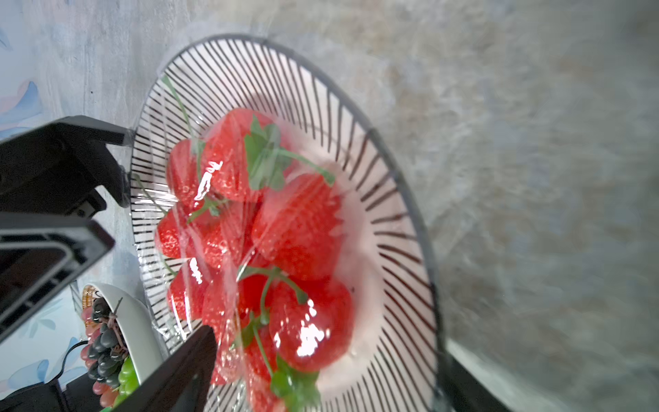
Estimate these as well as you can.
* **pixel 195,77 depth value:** 158 millimetres
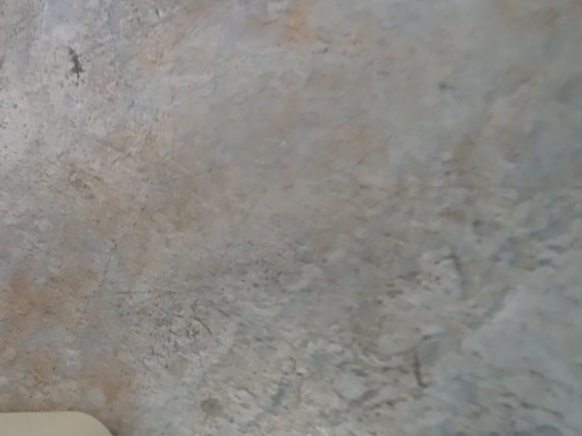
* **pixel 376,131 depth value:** 142 millimetres
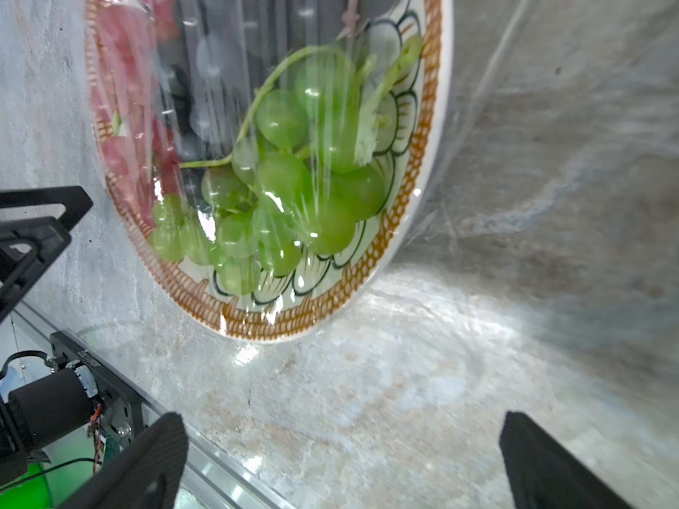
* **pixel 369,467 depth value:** 185 millimetres
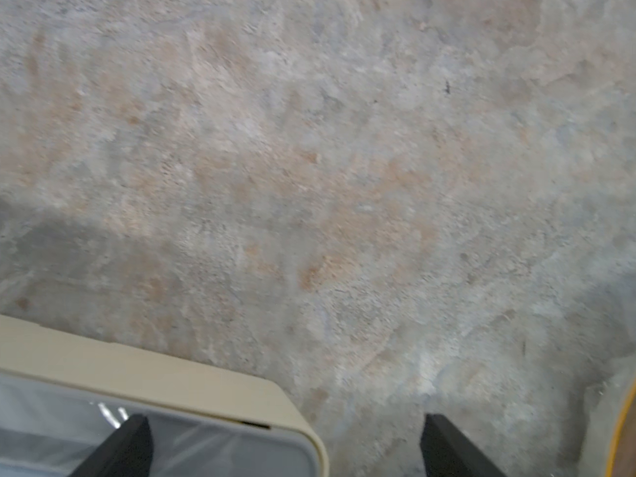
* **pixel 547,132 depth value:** 263 millimetres
